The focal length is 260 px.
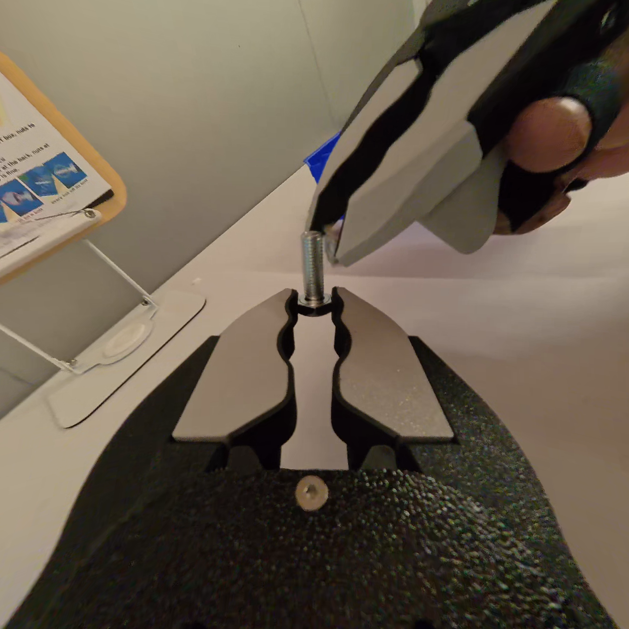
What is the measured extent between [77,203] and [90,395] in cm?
25.2

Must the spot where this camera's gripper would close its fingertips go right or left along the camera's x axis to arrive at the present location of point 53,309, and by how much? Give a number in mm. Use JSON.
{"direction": "left", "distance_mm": 402}

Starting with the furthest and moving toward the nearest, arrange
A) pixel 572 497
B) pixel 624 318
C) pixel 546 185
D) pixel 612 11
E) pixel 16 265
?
pixel 16 265
pixel 624 318
pixel 572 497
pixel 546 185
pixel 612 11

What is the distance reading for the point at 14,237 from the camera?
1.048ft

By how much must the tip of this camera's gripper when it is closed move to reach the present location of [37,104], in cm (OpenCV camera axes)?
(-34.9, -25.5, 18.8)

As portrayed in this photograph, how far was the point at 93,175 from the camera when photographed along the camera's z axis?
1.167 feet

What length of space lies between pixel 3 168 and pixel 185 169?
282mm

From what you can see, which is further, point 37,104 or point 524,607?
point 37,104

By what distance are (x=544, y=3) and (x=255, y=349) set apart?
130 millimetres

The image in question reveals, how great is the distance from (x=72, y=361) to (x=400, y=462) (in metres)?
0.467

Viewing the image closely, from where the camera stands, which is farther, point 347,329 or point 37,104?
point 37,104

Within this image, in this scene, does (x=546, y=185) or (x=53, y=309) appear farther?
(x=53, y=309)

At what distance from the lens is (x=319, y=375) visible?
22.4 cm

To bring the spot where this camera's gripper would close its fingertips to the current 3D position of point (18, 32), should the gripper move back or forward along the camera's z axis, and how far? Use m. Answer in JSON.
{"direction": "forward", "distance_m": 0.206}

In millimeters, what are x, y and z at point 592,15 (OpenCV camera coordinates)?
(66, -71, 62)

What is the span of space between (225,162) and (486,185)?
25.96 inches

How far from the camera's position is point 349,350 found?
0.090 metres

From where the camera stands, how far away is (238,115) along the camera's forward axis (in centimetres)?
62.3

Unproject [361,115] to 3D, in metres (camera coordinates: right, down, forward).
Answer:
(0.022, -0.092, 0.121)

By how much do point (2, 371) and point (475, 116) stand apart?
1.933ft

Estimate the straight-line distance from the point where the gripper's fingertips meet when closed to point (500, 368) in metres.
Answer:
0.135

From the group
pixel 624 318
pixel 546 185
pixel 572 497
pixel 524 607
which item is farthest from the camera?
pixel 624 318

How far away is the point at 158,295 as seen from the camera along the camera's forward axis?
0.486 metres

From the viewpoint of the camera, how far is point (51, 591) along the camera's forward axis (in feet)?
0.135

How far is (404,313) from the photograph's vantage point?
0.238 metres

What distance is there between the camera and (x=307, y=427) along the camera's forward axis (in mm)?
194

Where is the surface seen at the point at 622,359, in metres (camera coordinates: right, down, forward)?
(0.179, 0.026, 0.153)
